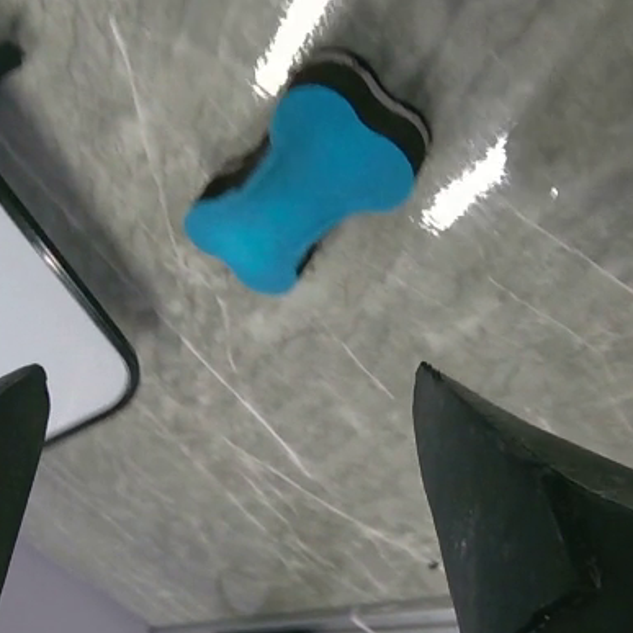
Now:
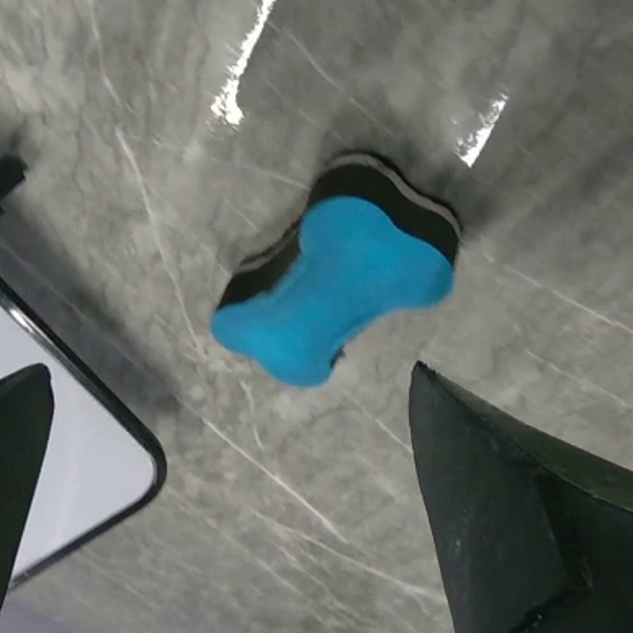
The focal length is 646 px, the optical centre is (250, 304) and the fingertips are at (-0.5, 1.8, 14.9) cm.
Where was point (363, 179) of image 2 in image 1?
[336, 73]
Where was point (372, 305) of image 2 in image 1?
[337, 205]
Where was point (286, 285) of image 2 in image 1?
[255, 181]
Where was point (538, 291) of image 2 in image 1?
[502, 212]
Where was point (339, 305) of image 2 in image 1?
[306, 204]
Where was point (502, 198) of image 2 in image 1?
[471, 107]
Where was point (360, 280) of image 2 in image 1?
[326, 178]
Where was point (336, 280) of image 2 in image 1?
[302, 177]
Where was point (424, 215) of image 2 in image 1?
[394, 118]
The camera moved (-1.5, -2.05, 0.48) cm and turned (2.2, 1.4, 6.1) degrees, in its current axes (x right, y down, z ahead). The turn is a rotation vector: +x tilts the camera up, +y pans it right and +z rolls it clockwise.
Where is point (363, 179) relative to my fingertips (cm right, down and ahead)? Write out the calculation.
In image 1: (336, 73)
Lens distortion: small
Without the rotation = (336, 73) rotated by (-2.2, -1.4, -6.1) degrees = (296, 94)
Shift in y = 94 − 179 = -85 px
Pixels from centre = 94 − 304 = -210 px
Depth = (focal length × move down − pixels from centre × move ahead) ÷ shift = (646 × (-2.05) − (-210) × 0.48) ÷ (-85) = (-1324.3 − (-100.8)) ÷ (-85) = -1223.5 ÷ (-85) = 14.4 cm
Right of the camera = (x − centre x) × depth ÷ focal length = (363 − 250) × 14.4 ÷ 646 = 2.5 cm
Down from the camera = (y − centre y) × depth ÷ focal length = (179 − 304) × 14.4 ÷ 646 = -2.8 cm
Offset = (right, down, depth) − fingertips = (2.5, -2.8, 14.4) − (-0.5, 1.8, 14.9) = (3.0, -4.6, -0.5) cm
Is that point where the fingertips would close? no
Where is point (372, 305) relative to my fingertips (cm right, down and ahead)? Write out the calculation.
In image 1: (337, 205)
Lens distortion: small
Without the rotation = (337, 205) rotated by (-2.2, -1.4, -6.1) degrees = (311, 223)
Shift in y = 223 − 305 = -82 px
Pixels from centre = 223 − 304 = -81 px
Depth = (focal length × move down − pixels from centre × move ahead) ÷ shift = (646 × (-2.05) − (-81) × 0.48) ÷ (-82) = (-1324.3 − (-38.88)) ÷ (-82) = -1285.42 ÷ (-82) = 15.7 cm
Right of the camera = (x − centre x) × depth ÷ focal length = (372 − 250) × 15.7 ÷ 646 = 3.0 cm
Down from the camera = (y − centre y) × depth ÷ focal length = (305 − 304) × 15.7 ÷ 646 = 0.0 cm
Offset = (right, down, depth) − fingertips = (3.0, 0.0, 15.7) − (-0.5, 1.8, 14.9) = (3.5, -1.8, 0.8) cm
Is that point where the fingertips would close? no
